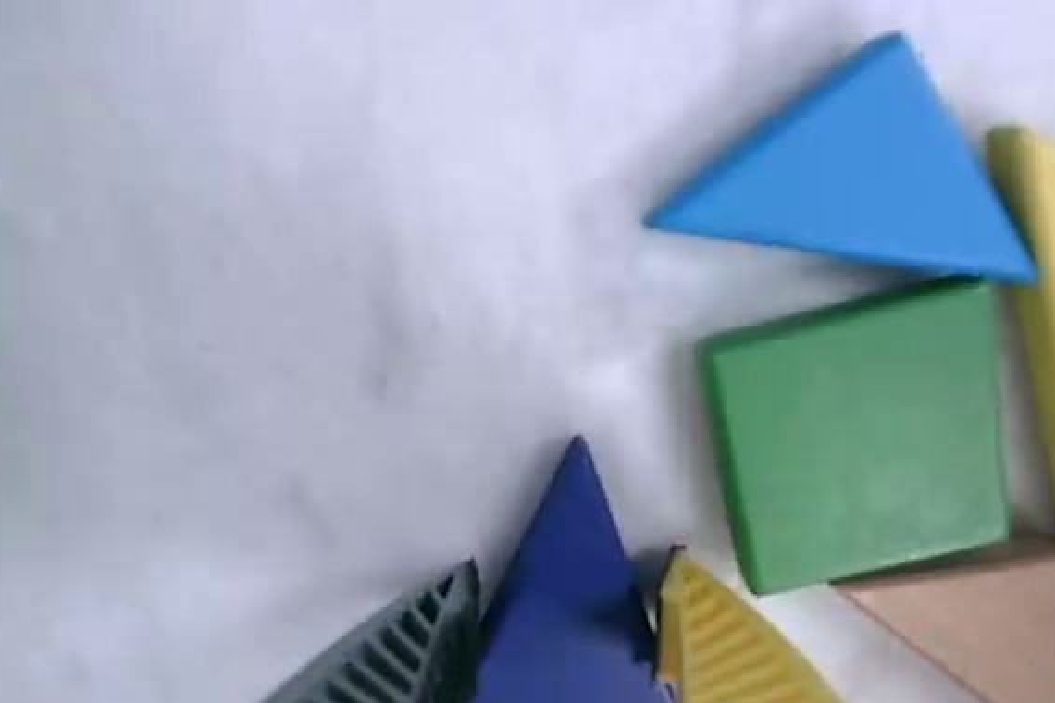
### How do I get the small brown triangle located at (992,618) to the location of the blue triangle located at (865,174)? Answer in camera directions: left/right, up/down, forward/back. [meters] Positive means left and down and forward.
(+0.025, -0.054, -0.019)

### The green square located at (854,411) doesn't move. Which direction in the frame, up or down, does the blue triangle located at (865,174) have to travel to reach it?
down

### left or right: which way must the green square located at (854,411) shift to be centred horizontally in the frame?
left

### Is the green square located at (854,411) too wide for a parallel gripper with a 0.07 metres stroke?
No.

